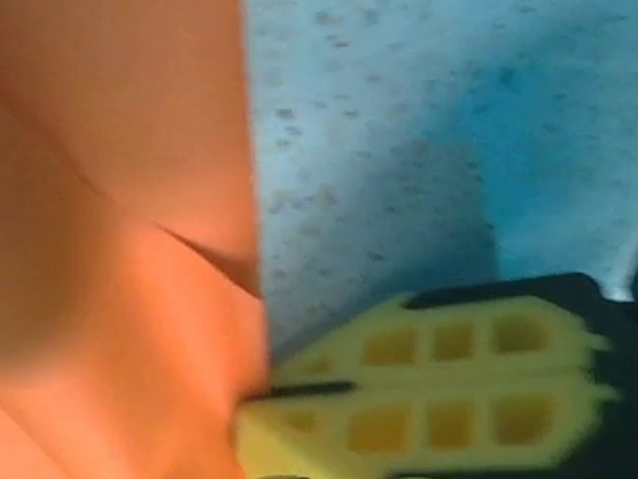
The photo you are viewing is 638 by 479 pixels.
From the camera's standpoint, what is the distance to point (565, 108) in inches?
7.03

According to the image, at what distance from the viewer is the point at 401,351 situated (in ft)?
0.476

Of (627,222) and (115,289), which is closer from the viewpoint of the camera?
(115,289)

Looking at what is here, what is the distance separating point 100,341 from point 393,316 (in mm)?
57

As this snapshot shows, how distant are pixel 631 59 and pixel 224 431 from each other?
13.3 centimetres

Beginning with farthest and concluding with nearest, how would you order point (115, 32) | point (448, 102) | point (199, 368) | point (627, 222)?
point (627, 222) → point (448, 102) → point (199, 368) → point (115, 32)

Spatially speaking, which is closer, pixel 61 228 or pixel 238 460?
pixel 61 228

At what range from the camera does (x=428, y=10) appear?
0.482 feet

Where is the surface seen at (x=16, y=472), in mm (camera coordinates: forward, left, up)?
(126, 50, -38)

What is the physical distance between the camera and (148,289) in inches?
5.00

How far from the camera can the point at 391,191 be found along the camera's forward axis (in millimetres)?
155

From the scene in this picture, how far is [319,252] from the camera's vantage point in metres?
0.150

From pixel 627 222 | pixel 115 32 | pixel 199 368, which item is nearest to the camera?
pixel 115 32

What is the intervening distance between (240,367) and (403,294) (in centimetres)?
3.7

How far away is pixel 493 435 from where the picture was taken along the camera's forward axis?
11.9 cm

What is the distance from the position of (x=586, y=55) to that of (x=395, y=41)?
0.059 m

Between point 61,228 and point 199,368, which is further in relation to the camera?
point 199,368

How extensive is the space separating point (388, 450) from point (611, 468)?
1.35 inches

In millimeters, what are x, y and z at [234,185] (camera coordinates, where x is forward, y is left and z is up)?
(131, 14, 9)

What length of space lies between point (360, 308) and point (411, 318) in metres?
0.016

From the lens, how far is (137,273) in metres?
0.125

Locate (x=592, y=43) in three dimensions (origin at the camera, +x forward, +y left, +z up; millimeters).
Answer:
(177, -65, 46)

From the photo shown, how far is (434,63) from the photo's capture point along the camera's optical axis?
0.497ft
